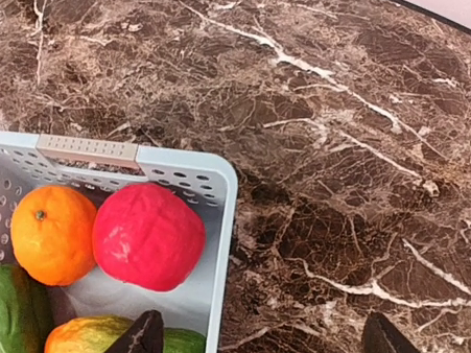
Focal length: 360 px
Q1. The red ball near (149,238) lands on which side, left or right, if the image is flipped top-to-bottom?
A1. Left.

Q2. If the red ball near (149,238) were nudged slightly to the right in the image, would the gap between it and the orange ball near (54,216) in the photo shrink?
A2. No.

